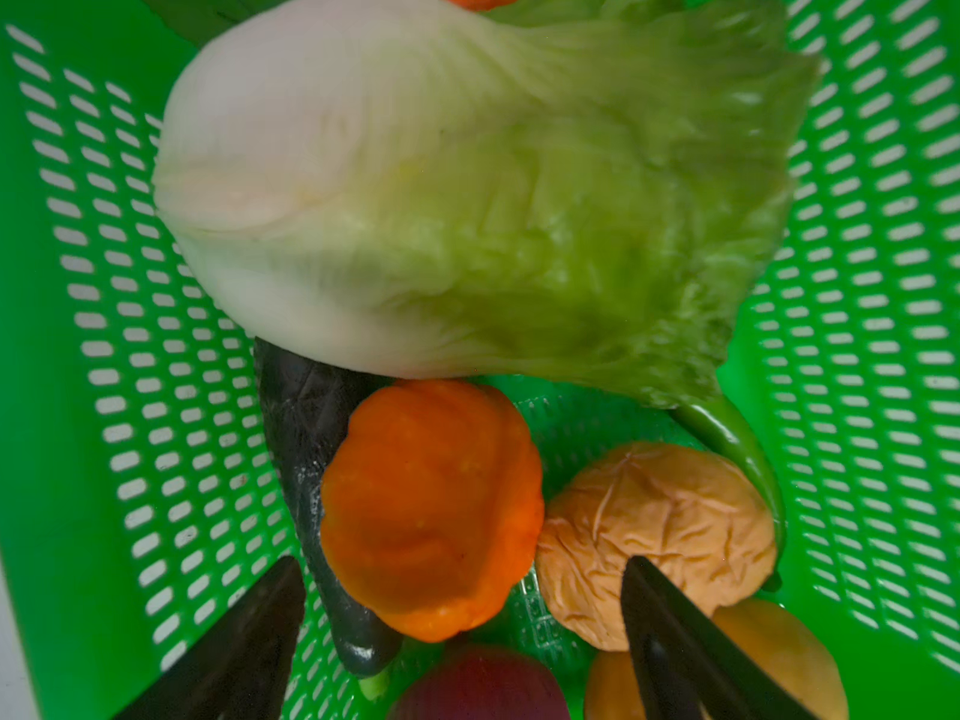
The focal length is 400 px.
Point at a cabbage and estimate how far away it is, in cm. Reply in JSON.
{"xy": [474, 218], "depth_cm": 9.0}
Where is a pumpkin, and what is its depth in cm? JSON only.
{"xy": [429, 518], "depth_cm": 11.7}
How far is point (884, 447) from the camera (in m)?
0.14
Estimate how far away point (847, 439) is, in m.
0.15
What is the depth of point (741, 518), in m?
0.13
